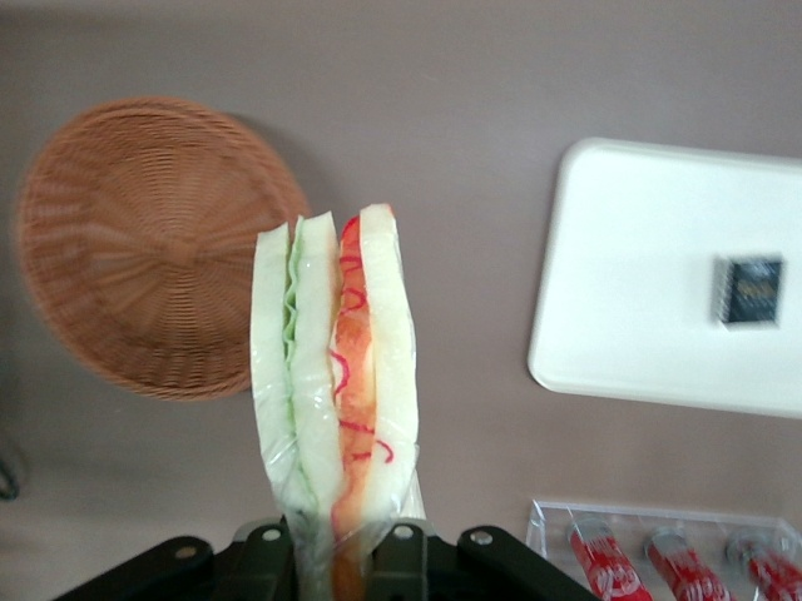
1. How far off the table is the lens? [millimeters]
511
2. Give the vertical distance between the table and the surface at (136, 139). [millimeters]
33
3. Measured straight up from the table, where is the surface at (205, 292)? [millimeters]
16
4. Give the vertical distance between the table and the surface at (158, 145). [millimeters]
21
